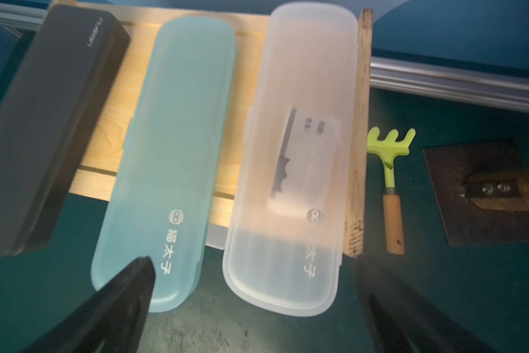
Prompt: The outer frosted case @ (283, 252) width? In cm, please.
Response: Roughly 7.6 centimetres.

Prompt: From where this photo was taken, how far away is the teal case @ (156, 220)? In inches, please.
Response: Roughly 6.2 inches.

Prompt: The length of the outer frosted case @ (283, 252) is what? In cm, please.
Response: Roughly 22.1 centimetres.

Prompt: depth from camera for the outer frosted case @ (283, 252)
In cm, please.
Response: Roughly 14.4 centimetres.

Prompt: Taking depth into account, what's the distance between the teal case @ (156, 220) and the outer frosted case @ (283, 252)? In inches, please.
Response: Roughly 3.6 inches.

